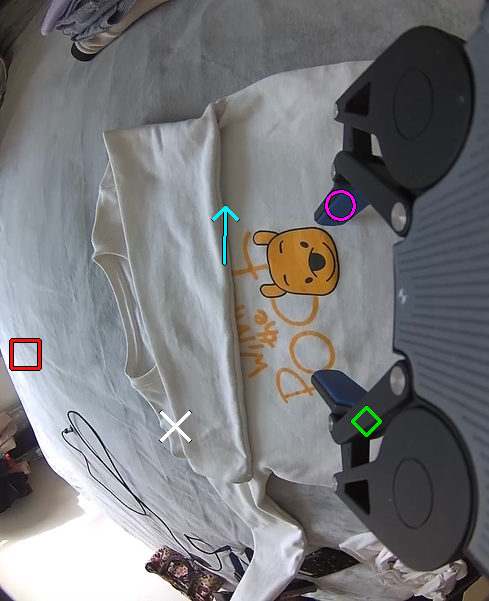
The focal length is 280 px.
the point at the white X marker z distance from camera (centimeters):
29
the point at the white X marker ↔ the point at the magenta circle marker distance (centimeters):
29
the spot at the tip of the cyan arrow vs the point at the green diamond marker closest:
point at the green diamond marker
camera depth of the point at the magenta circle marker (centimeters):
10
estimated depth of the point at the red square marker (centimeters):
59
